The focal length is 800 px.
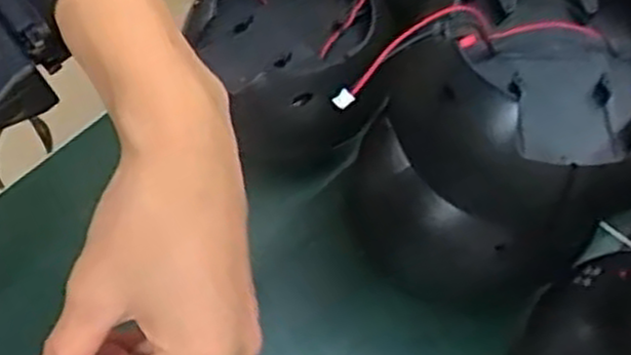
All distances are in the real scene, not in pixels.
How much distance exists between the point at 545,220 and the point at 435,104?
8.0cm

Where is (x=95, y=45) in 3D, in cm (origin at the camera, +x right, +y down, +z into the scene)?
(-8.4, -5.0, 29.6)

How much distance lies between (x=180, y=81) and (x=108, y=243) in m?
0.066

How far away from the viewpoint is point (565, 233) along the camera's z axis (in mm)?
439

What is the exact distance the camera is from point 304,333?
0.482 metres

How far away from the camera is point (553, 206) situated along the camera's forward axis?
390 millimetres

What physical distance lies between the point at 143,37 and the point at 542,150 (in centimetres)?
17.3

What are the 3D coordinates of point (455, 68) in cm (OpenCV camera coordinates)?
(5.9, -4.8, 36.6)

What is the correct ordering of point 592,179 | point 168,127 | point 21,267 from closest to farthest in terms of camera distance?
point 168,127 < point 592,179 < point 21,267

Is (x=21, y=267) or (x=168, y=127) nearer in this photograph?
(x=168, y=127)

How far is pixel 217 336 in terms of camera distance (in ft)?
0.950

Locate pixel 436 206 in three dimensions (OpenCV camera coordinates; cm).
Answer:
(6.0, 1.5, 42.3)

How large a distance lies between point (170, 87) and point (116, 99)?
0.023 meters

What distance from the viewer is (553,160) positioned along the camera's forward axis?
35.4cm

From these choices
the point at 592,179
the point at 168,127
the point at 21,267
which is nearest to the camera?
the point at 168,127

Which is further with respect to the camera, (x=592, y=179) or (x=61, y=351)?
(x=592, y=179)

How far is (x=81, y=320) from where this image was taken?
0.294 m

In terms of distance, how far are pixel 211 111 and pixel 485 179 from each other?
0.465 feet

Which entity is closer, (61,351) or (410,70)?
(61,351)

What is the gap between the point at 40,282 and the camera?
48.9cm

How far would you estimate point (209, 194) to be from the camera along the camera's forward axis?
0.298 metres

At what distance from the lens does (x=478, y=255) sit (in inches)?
17.63

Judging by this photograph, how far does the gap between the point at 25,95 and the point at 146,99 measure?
6.8cm
